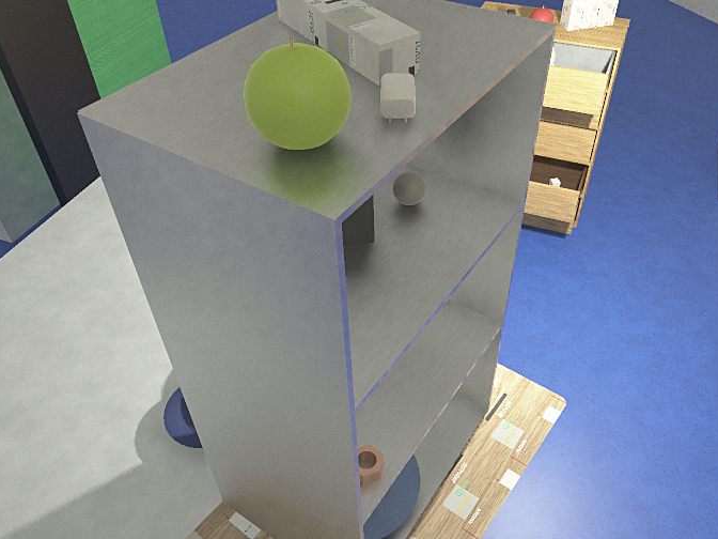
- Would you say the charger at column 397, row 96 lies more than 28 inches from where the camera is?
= no
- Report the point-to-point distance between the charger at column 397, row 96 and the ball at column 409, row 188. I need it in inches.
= 10.8
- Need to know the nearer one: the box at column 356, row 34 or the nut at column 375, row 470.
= box
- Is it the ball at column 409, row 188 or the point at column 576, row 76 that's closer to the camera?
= ball at column 409, row 188
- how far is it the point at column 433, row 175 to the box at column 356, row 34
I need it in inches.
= 12.7
